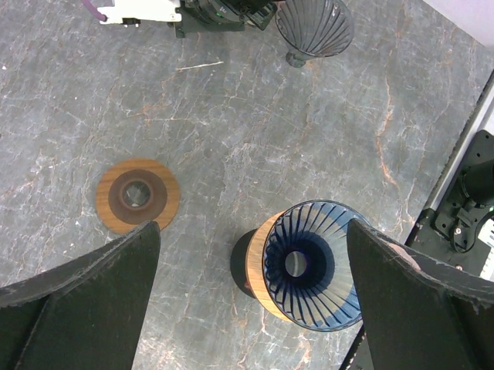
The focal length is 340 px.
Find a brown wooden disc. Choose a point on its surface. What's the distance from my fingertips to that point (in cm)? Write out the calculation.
Where the fingertips would meet: pixel (251, 227), depth ~ 14.9 cm
Brown wooden disc: pixel (140, 173), depth ~ 41.6 cm
Ahead = object depth - fingertip depth = 41.6 - 14.9 = 26.7 cm
Right of the fingertips ~ -14.2 cm
Down from the fingertips ~ -3.5 cm
Distance = sqrt(ahead**2 + right**2 + down**2) = sqrt(26.7**2 + (-14.2)**2 + (-3.5)**2) = 30.4 cm
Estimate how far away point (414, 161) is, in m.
0.513
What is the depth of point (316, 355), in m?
0.419
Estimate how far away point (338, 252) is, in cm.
29.7
